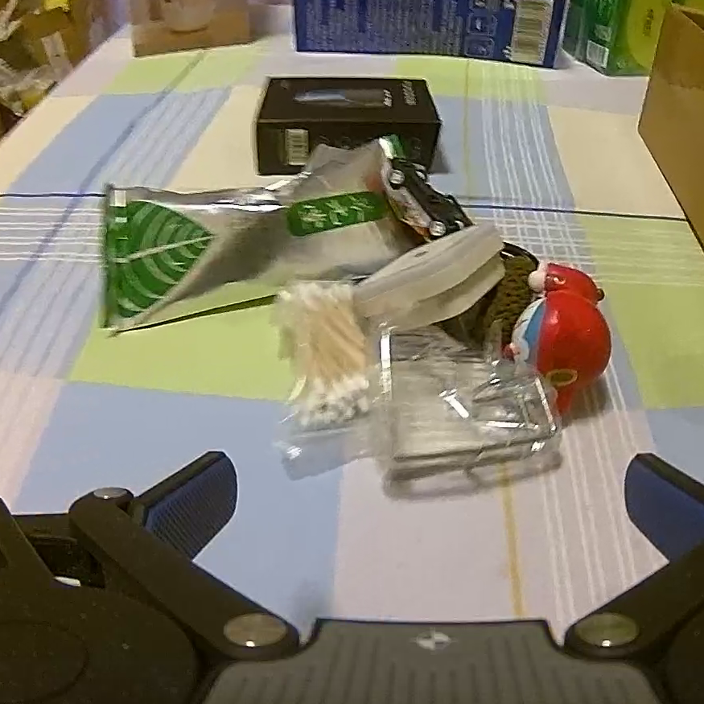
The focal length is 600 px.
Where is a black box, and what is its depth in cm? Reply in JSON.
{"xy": [329, 109], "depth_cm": 40.1}
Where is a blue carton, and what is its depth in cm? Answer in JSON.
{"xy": [352, 11], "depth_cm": 55.8}
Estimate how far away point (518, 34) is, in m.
0.58
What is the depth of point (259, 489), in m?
0.24
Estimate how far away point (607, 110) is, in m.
0.55
